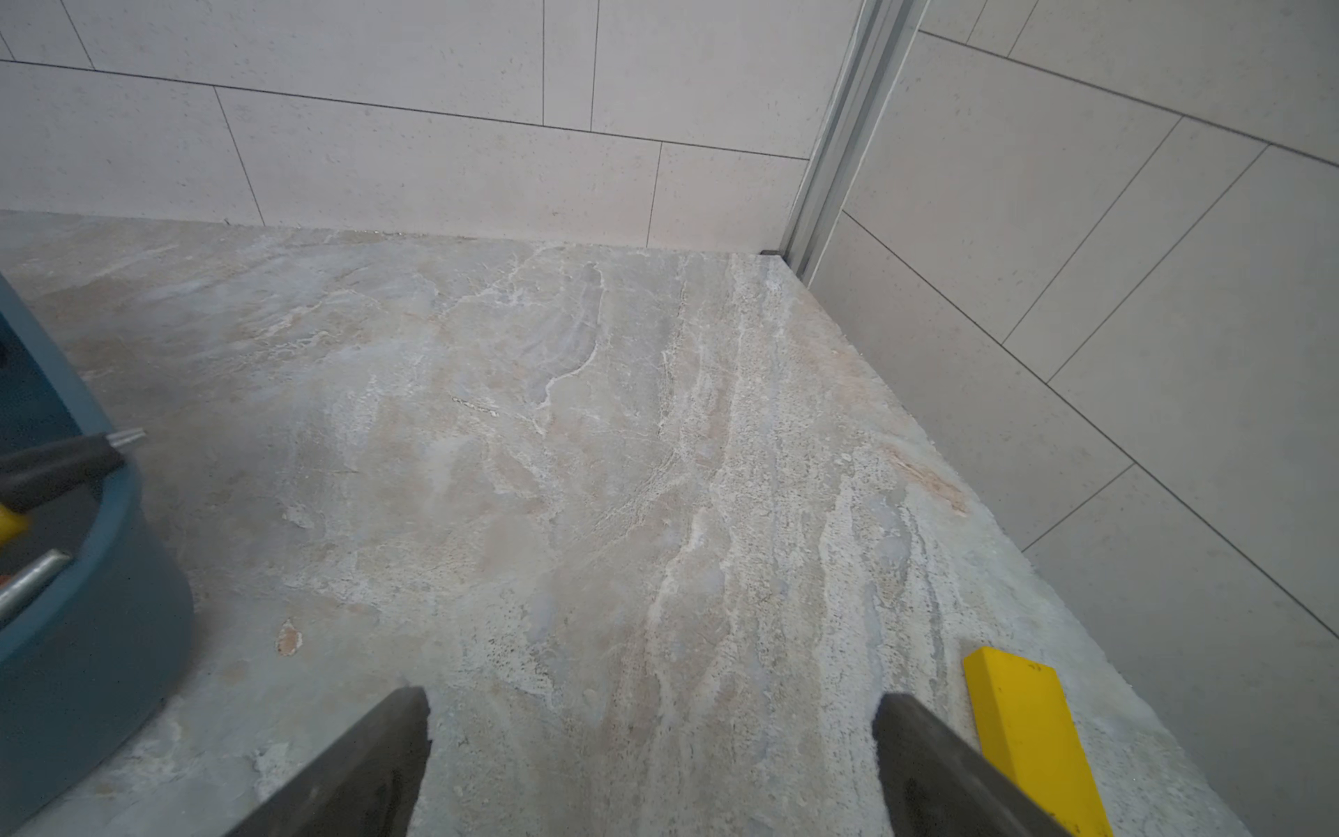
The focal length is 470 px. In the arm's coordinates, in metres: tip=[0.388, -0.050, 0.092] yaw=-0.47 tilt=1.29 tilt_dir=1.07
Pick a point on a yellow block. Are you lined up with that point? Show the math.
Yellow block: at (1028, 724)
Spot straight below the gripper: (617, 813)
Gap right in the picture ≈ 0.152 m
Gap up in the picture ≈ 0.029 m
Picture right, in the arm's axes = (cos(yaw), sin(yaw)) = (cos(-0.47), sin(-0.47)) = (0.892, -0.453)
Picture up, in the arm's axes = (-sin(yaw), cos(yaw)) = (0.453, 0.892)
Move = gap right × picture right + gap up × picture up = 0.152 × (0.892, -0.453) + 0.029 × (0.453, 0.892) = (0.149, -0.043) m
Target = tip + move = (0.388, -0.050) + (0.149, -0.043) = (0.537, -0.093) m
Distance to move = √(0.149² + (-0.043)²) = 0.155 m
Lined up (within 0.02 m)? 0.155 ≥ 0.02, so no
